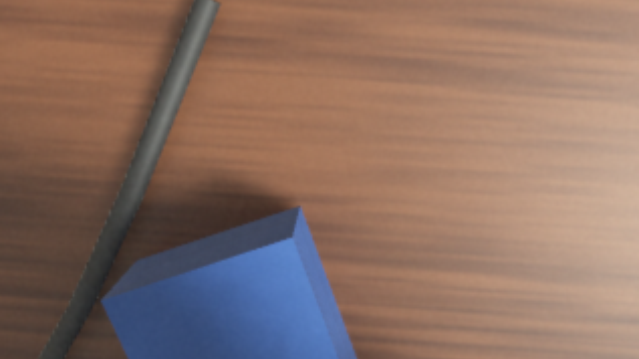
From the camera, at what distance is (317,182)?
134 mm

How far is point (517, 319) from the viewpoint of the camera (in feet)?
0.454

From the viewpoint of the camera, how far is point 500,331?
0.139 m

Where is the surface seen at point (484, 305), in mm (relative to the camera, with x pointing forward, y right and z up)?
(138, 34, -26)

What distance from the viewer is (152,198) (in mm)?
136

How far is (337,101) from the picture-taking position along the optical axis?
0.130 metres

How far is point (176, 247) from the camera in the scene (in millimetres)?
138

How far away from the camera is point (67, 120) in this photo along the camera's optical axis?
133 millimetres

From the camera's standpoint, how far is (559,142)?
0.130 m

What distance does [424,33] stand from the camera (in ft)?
0.417
